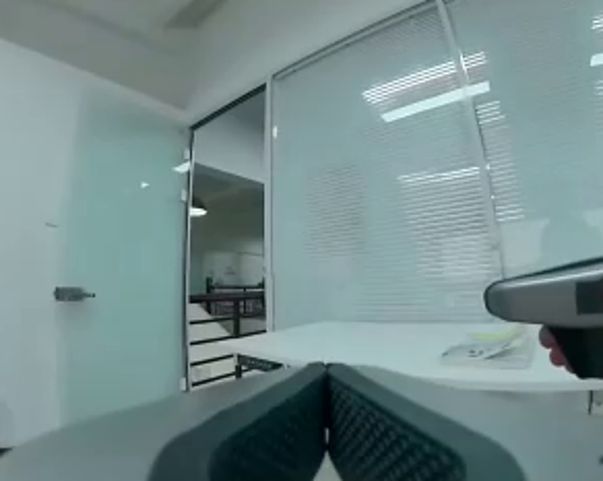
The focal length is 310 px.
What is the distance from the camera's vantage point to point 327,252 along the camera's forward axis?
56.83 inches

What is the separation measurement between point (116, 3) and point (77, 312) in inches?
89.63

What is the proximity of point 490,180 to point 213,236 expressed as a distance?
1850 mm

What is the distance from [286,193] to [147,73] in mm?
1586

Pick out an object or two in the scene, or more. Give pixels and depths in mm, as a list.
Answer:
- book (484, 345): 624 mm

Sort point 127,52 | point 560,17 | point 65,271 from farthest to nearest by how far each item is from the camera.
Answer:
point 127,52 > point 65,271 > point 560,17

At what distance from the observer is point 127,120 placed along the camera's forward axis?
1891 mm

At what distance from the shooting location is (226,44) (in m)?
2.10

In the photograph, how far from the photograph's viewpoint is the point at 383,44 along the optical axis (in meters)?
1.32

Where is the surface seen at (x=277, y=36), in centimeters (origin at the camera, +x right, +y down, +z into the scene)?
(-16.6, -130.7, 175.0)

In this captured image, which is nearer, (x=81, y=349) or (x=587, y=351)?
(x=587, y=351)

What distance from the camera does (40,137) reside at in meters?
1.46

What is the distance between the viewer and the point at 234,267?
2.21 m

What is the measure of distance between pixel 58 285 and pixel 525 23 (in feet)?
8.59

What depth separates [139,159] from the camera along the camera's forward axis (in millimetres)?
1962

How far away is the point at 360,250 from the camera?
4.402 feet

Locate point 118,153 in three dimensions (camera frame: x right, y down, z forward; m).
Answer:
(-1.206, -0.547, 1.846)

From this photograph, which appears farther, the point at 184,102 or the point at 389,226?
the point at 184,102
